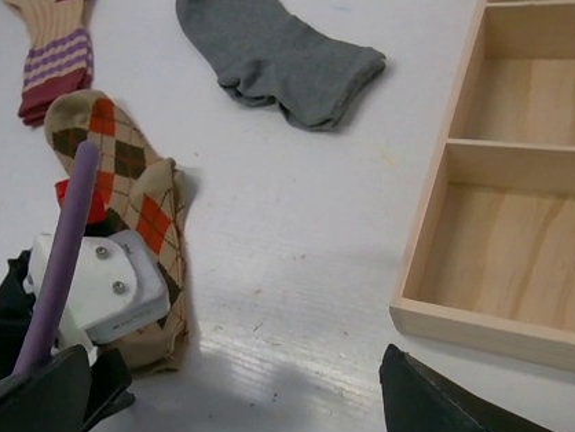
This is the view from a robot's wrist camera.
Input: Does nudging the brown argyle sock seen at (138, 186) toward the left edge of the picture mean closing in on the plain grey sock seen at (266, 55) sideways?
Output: No
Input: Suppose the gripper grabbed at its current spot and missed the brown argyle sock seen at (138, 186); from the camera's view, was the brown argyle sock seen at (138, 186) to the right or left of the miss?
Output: Left
